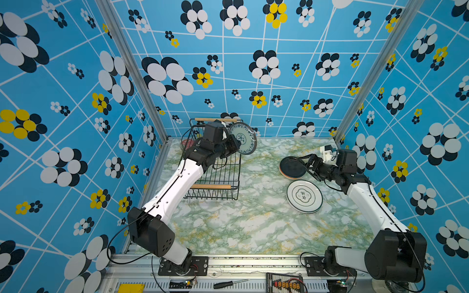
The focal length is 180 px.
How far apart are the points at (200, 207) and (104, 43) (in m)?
0.823
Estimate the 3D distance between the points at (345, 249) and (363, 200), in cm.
24.3
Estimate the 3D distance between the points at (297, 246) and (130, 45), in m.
1.187
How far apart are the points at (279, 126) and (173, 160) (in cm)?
72.1
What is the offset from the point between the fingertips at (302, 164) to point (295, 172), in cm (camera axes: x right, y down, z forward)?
2.4, 6.0, 18.2
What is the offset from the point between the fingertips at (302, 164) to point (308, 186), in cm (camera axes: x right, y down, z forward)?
7.8, 12.5, 12.5
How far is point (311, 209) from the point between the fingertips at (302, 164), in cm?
23.2
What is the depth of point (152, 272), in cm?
73.0
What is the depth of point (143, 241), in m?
0.444
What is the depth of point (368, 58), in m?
0.859
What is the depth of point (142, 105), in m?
0.994
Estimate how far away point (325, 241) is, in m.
0.817
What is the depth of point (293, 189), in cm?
95.1
